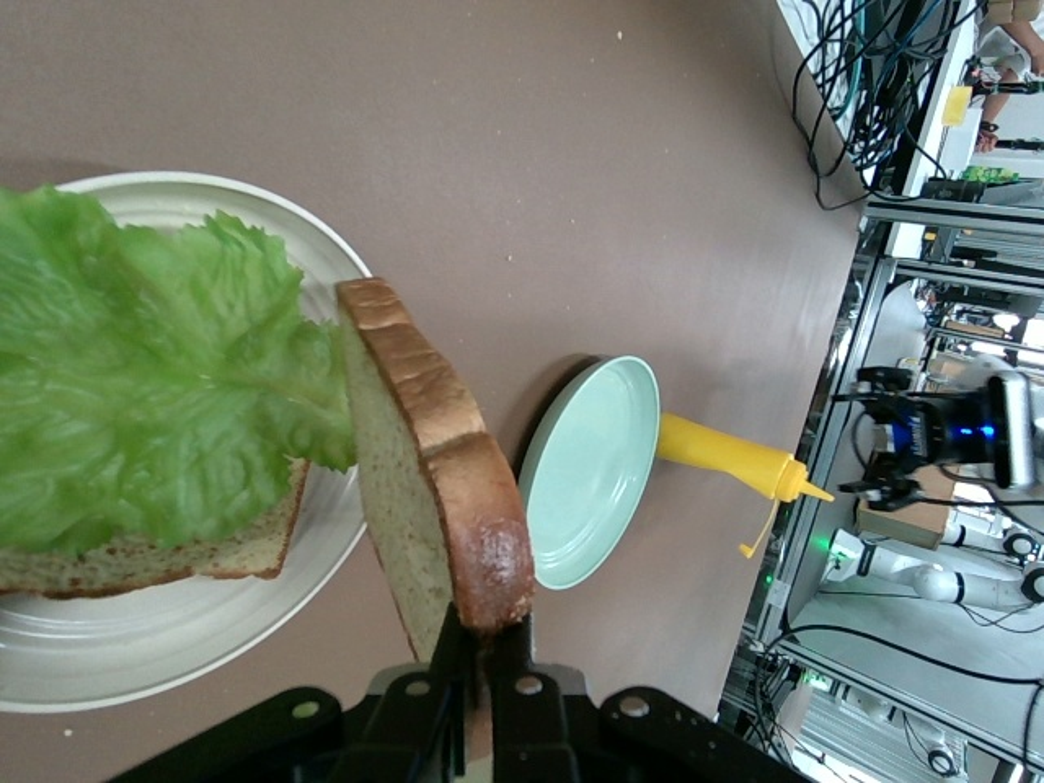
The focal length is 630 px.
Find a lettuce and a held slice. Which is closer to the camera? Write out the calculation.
Lettuce: pixel (147, 392), depth ≈ 20.1 cm
Held slice: pixel (428, 473), depth ≈ 13.3 cm
Depths: 13.3 < 20.1
Closer to the camera: held slice
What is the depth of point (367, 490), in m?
0.199
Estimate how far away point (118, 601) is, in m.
0.243
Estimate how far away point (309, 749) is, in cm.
10.4
